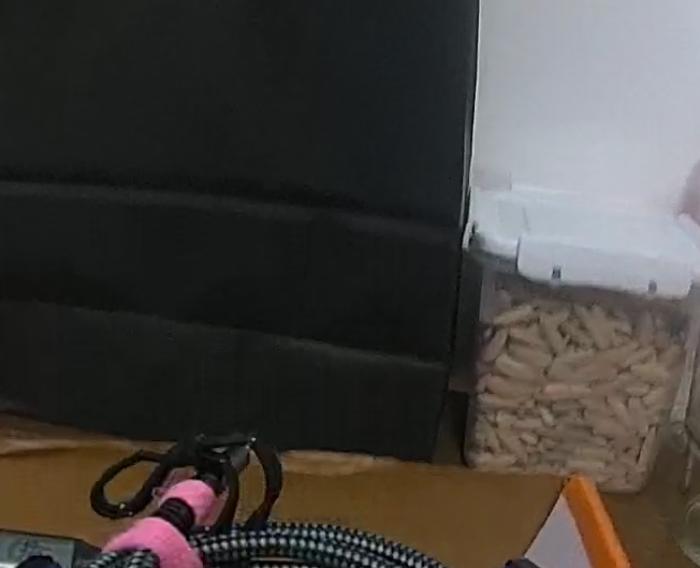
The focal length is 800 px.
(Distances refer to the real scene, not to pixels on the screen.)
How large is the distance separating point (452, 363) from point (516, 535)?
122 mm

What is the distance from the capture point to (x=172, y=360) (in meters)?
0.38

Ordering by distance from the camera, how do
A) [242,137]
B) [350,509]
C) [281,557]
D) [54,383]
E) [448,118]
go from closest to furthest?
[281,557], [350,509], [448,118], [242,137], [54,383]

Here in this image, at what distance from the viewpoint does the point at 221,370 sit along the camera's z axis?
37.8 centimetres

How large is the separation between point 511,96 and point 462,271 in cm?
13.7

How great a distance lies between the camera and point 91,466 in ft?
0.85

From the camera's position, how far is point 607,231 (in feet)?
1.17

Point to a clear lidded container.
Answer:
(582, 336)

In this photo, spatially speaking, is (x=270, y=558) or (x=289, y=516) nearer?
(x=270, y=558)

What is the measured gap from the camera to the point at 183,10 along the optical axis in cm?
33.7

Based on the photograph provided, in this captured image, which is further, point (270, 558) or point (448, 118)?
point (448, 118)

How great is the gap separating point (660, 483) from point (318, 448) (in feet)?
0.56

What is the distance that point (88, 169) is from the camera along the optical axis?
36.6cm

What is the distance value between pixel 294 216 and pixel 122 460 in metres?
0.14

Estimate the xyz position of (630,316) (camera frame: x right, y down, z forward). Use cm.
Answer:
(12.4, 1.2, 33.8)

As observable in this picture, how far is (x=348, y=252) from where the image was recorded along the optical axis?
1.148 ft

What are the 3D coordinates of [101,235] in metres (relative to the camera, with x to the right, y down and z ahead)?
(-0.119, -0.025, 0.374)

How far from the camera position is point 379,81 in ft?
1.06
